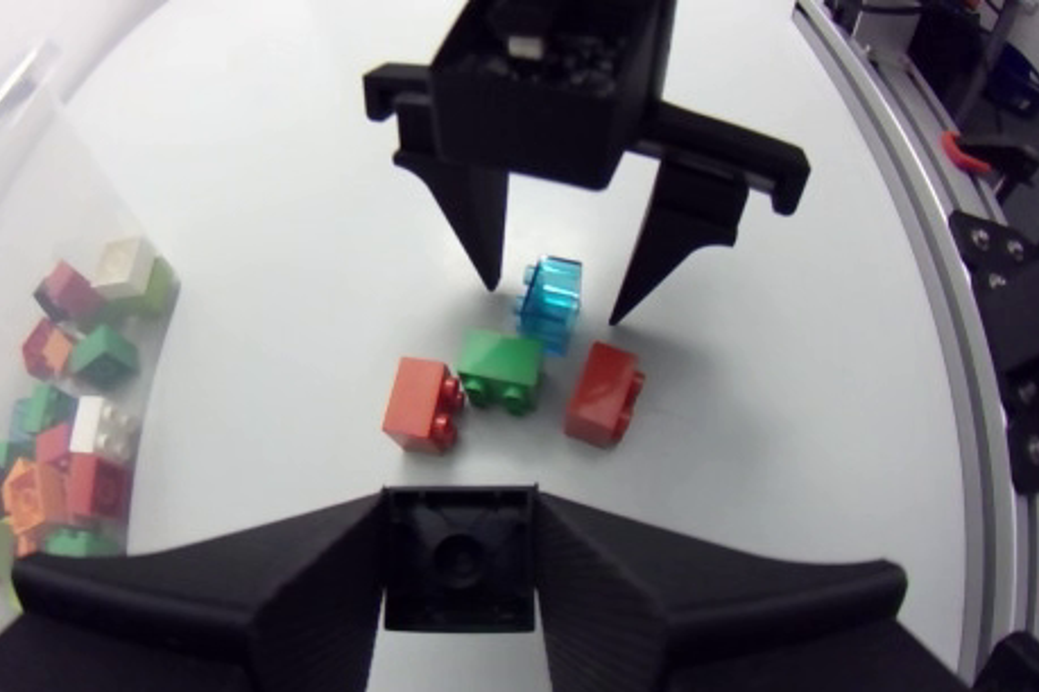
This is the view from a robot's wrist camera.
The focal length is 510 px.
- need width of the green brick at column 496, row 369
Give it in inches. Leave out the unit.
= 1.2
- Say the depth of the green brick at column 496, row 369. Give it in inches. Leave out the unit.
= 7.8
